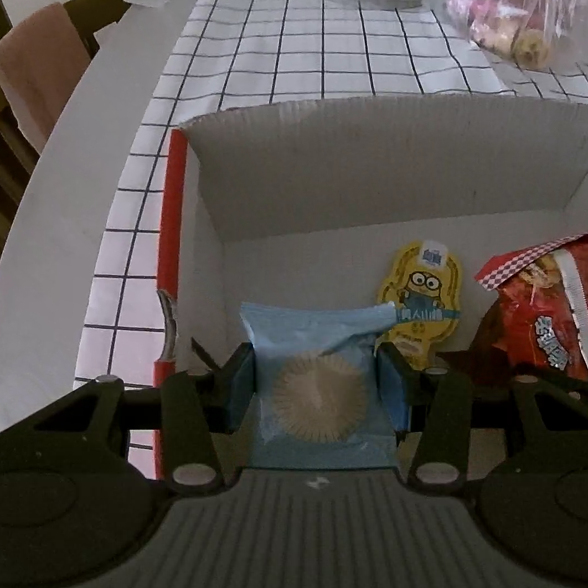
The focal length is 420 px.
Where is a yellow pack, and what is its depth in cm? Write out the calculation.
Location: (421, 282)
Edges: (382, 284), (457, 320)
Apparent size = sqrt((457 - 382)^2 + (320 - 284)^2) = 83 px
Real size ≈ 5.2 cm
Depth = focal length * real size / apparent size = 420 * 5.2 / 83 = 26.3 cm
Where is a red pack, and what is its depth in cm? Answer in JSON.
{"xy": [571, 295], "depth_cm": 15.3}
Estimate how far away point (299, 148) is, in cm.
22.0
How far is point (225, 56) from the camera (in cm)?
40.2
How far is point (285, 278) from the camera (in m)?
0.268
